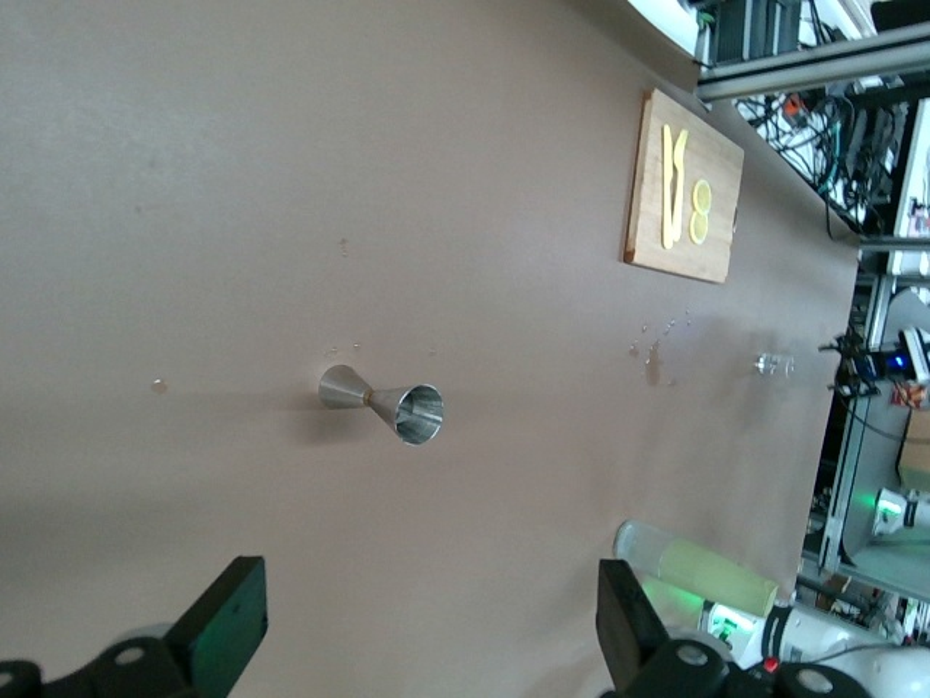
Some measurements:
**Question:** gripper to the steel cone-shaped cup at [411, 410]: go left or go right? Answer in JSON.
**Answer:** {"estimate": "left"}

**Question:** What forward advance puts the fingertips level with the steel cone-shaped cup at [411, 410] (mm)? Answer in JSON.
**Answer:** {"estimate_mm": 279}

